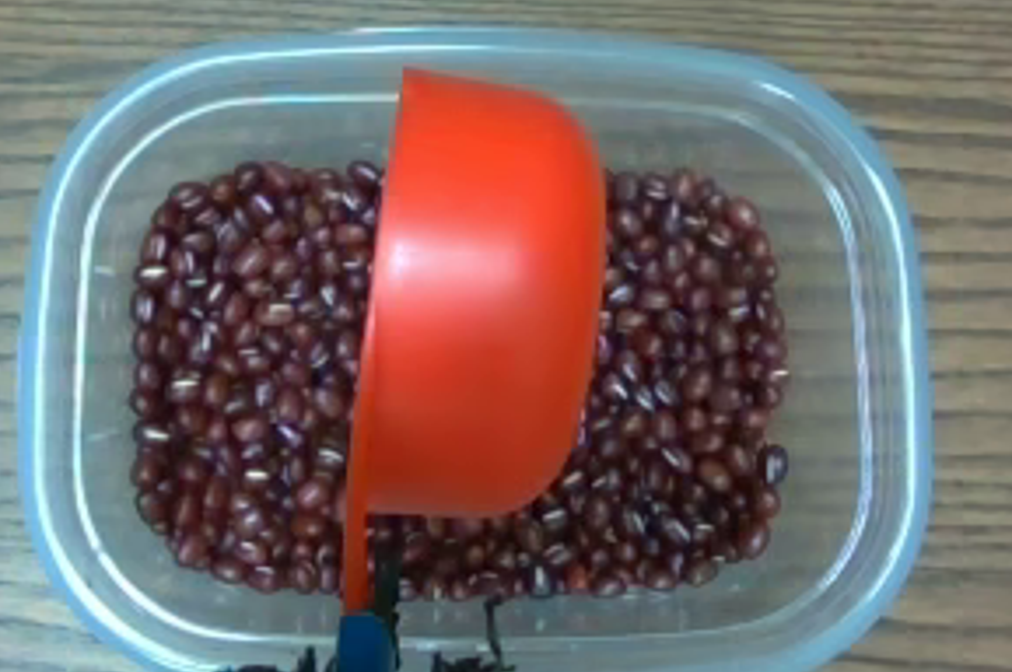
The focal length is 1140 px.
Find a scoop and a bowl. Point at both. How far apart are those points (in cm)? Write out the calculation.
Scoop: at (477, 358), depth ≈ 13.1 cm
Bowl: at (274, 96), depth ≈ 20.9 cm
Difference across the image ≈ 5.5 cm
Depth difference = 20.9 - 13.1 = 7.8 cm
Distance = √(difference across the image² + depth difference²) = √(5.5² + 7.8²) = 9.5 cm
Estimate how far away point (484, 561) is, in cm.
23.8
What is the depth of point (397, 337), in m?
0.129
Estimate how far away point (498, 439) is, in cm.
13.3
